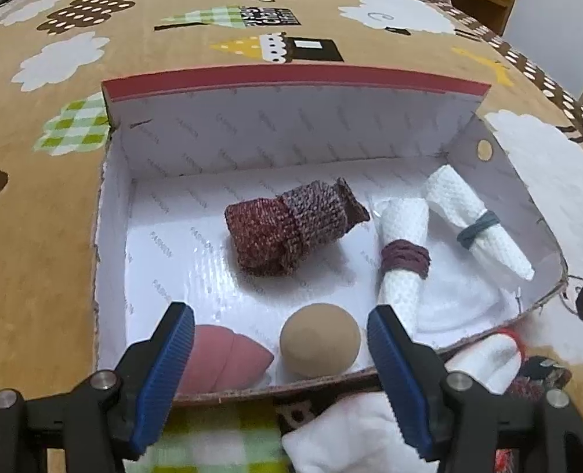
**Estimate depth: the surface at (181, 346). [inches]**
4.1 in

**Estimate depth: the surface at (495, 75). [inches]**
19.1 in

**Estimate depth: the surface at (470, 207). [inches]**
8.9 in

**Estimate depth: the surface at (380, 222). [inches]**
9.7 in

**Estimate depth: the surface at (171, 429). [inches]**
6.2 in

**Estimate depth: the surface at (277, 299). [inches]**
8.3 in

